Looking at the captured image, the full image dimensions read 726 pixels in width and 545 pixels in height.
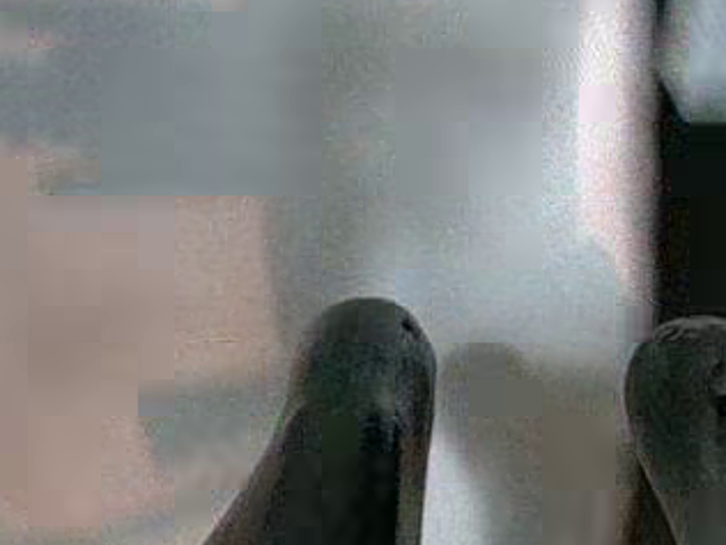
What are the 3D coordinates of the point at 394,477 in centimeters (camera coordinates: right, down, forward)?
(0.2, 1.5, 7.0)

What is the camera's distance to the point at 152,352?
14.8 cm

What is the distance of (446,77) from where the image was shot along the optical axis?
0.127 meters

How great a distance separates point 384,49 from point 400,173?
1.8 cm

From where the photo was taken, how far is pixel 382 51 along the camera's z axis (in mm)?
125

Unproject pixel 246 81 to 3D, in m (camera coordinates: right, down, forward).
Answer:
(-0.015, -0.025, 0.125)

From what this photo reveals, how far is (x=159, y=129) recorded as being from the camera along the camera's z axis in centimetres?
12.8

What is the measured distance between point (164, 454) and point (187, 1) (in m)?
0.076

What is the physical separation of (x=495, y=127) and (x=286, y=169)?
0.030 meters

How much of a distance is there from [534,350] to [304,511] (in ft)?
0.295

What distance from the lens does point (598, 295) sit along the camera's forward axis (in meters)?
0.147

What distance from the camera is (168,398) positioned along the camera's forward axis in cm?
15.2

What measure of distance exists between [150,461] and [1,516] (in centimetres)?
3.3

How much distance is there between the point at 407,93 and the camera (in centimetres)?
12.8

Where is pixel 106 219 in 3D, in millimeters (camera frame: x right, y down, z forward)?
(-35, -7, 136)

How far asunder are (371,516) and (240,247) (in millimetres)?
77

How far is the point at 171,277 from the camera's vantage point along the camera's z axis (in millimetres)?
140

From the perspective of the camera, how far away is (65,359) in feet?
0.490
